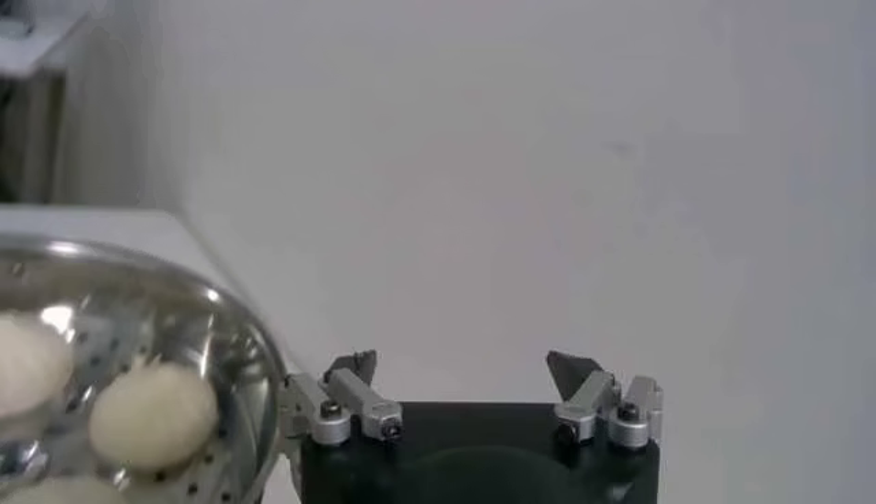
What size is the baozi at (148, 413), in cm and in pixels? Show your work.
Real size ≈ 8.0 cm
Endpoints: (114, 379), (191, 455)
Size in pixels = √((191 − 114)² + (455 − 379)²) = 108 px
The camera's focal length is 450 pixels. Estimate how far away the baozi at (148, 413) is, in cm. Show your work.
Distance from the camera = focal length × real size / size in pixels = 450 × 8.0 / 108 = 33.3 cm
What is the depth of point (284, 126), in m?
0.676
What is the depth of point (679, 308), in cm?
33.9
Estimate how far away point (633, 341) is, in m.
0.363
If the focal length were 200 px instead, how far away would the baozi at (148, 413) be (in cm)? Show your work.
Distance from the camera = focal length × real size / size in pixels = 200 × 8.0 / 108 = 14.8 cm
